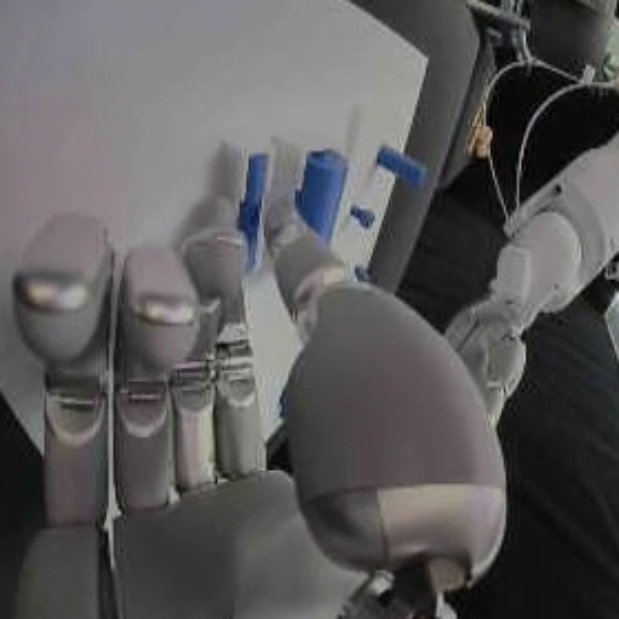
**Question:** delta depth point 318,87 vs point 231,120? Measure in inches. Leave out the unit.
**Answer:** 1.4

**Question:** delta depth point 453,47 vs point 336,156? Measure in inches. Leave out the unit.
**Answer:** 7.4

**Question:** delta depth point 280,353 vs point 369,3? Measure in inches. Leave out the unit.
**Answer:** 4.6

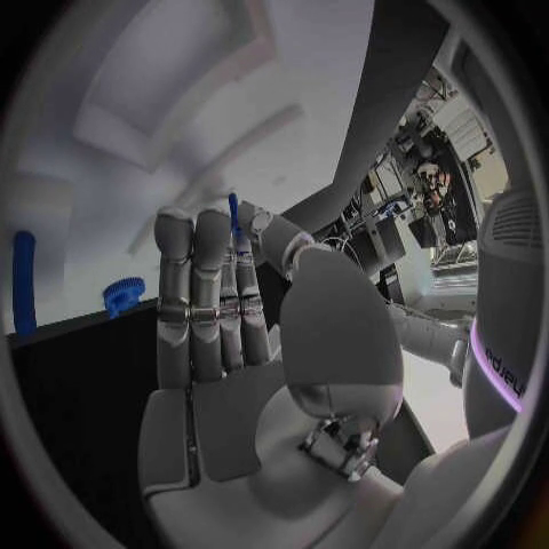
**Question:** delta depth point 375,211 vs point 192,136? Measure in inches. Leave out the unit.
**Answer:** 38.0

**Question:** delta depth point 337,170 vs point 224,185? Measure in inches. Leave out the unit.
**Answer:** 3.3

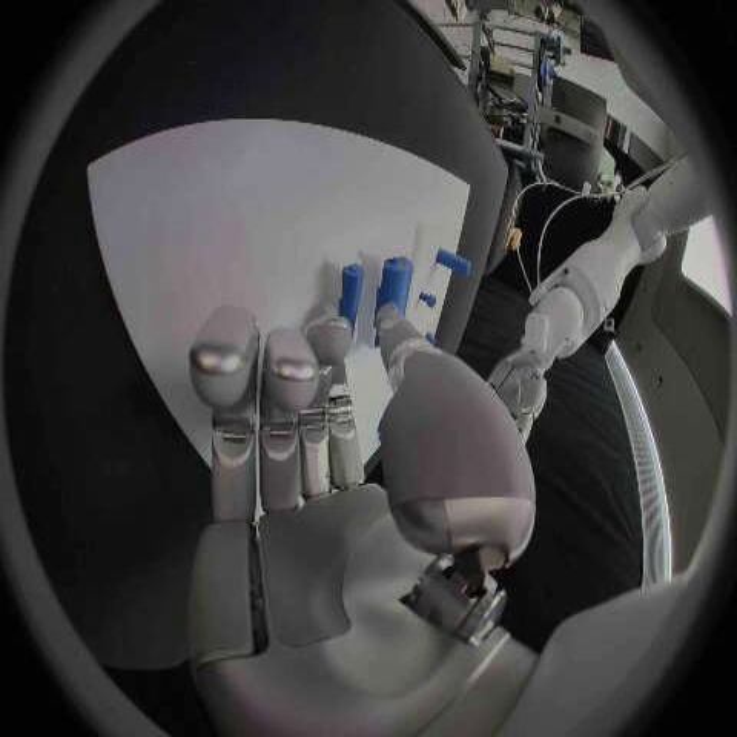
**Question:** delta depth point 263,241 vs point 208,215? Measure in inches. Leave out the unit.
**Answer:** 1.0

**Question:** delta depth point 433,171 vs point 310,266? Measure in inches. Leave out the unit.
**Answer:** 1.8

